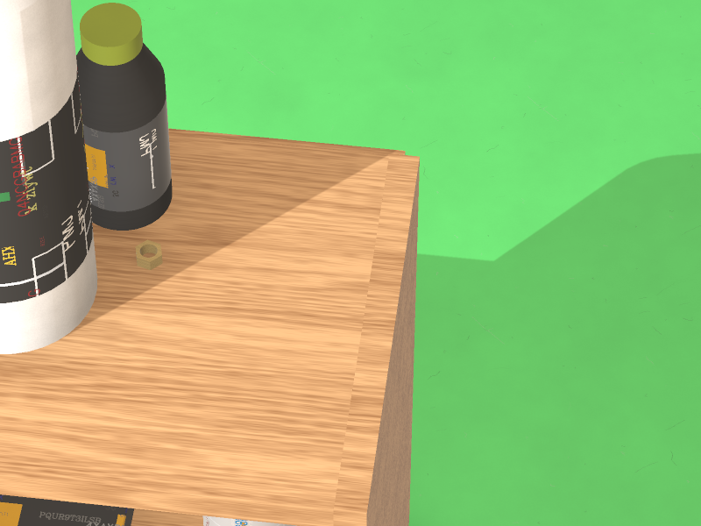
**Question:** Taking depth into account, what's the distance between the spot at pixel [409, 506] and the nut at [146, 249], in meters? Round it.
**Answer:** approx. 0.4 meters

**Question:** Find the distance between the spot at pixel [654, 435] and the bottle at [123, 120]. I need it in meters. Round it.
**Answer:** approx. 0.5 meters

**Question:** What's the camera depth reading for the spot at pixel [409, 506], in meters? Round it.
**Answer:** approx. 1.8 meters

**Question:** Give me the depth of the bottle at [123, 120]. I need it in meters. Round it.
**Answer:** approx. 1.5 meters

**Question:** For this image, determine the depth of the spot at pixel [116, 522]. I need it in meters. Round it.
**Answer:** approx. 1.8 meters

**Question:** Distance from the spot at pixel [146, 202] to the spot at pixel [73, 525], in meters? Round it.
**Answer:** approx. 0.3 meters

